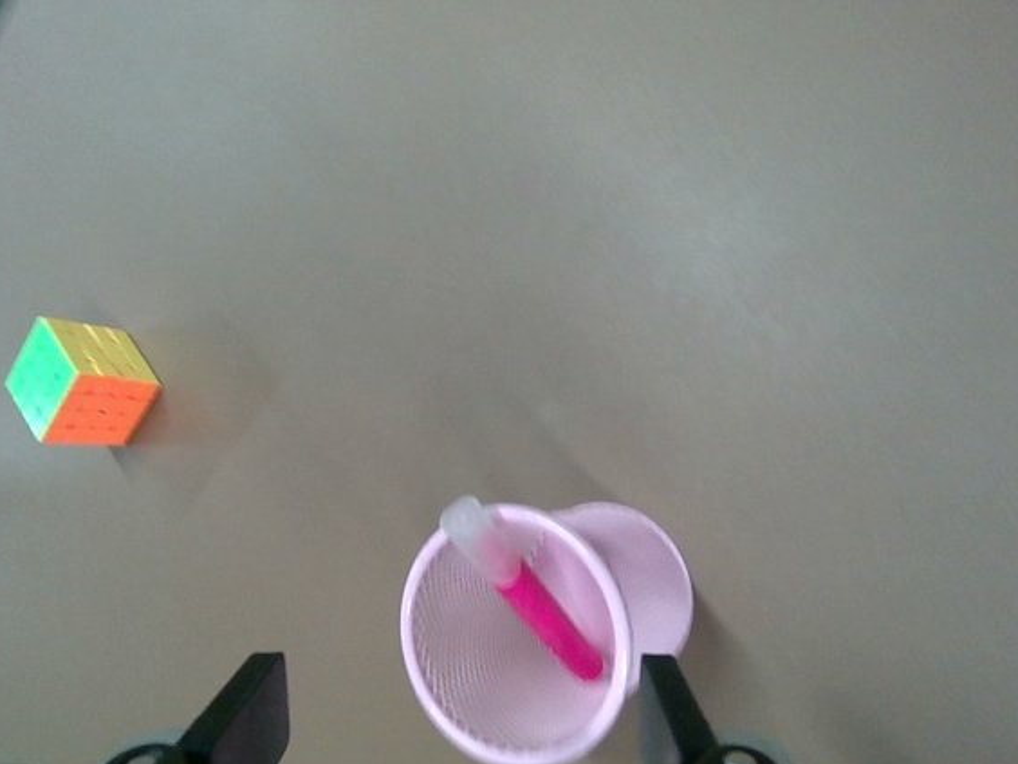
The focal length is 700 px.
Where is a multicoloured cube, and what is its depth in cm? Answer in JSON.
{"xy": [82, 383], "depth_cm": 43.9}
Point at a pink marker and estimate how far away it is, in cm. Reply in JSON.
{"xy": [468, 522], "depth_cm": 23.8}
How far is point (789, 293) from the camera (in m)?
0.291
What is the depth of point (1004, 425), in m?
0.254
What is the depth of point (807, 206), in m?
0.288
